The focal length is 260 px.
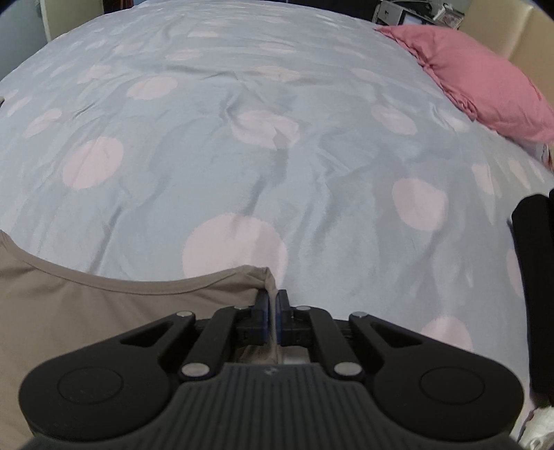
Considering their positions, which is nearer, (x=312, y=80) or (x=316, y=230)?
(x=316, y=230)

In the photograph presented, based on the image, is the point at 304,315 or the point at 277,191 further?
the point at 277,191

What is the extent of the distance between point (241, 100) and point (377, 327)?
28.0 cm

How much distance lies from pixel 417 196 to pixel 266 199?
151mm

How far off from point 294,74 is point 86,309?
384mm

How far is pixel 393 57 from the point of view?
0.508m

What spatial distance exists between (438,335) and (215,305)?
0.163 metres

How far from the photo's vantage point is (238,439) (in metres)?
0.035

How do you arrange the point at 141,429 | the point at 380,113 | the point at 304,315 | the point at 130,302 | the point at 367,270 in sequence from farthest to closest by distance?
the point at 380,113, the point at 367,270, the point at 130,302, the point at 304,315, the point at 141,429

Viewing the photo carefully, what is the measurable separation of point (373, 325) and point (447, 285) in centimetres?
14.9

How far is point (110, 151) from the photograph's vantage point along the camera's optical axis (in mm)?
211

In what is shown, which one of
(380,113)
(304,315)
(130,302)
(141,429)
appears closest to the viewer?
(141,429)

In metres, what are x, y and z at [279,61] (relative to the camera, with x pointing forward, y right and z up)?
(0.359, 0.010, 0.283)

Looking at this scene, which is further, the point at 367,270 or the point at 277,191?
the point at 277,191

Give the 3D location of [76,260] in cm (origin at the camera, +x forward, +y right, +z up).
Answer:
(15.1, -14.7, -2.0)

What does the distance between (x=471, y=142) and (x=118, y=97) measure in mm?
545

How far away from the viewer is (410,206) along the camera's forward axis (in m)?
0.218

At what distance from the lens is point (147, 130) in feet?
0.757

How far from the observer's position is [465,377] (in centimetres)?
4.3

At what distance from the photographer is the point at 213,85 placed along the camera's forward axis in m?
0.289

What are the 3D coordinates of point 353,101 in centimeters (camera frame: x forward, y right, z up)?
(30.9, 10.9, 17.8)

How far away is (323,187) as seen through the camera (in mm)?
215

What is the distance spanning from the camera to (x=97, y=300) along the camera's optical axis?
13.7cm
